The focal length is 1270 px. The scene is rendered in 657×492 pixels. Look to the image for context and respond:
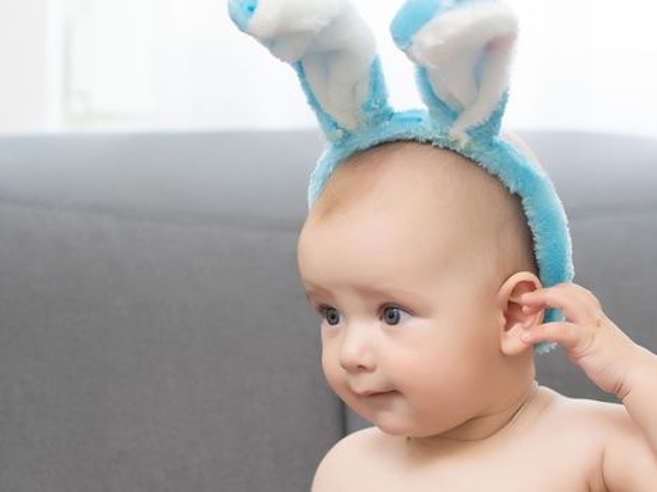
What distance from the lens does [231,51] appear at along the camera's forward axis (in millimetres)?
1906

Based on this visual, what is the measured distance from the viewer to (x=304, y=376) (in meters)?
1.52

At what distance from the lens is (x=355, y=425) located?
1.51m

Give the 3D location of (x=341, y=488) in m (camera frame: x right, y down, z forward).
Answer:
(0.01, 0.22, 1.18)

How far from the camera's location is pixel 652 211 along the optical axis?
1.67 metres

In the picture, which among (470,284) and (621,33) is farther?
(621,33)

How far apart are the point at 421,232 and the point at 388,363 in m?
0.11

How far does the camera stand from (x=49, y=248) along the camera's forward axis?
60.8 inches

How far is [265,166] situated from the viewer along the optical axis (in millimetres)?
1683

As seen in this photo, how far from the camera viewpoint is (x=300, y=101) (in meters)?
1.94

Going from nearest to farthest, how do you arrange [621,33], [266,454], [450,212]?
[450,212] < [266,454] < [621,33]

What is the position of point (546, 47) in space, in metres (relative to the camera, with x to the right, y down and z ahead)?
(0.33, -0.30, 1.94)

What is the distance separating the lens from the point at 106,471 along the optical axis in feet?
4.80

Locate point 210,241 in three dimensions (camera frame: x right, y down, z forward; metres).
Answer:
(-0.15, -0.01, 1.58)

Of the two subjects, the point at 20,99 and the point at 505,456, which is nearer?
the point at 505,456

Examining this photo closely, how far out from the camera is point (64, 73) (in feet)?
6.87

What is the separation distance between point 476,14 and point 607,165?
2.81ft

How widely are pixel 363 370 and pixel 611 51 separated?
3.53 feet

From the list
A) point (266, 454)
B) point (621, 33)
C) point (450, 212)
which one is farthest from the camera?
point (621, 33)

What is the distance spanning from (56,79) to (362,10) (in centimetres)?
51

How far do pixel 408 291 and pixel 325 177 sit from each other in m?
0.16

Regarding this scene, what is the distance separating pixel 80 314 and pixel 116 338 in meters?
0.05
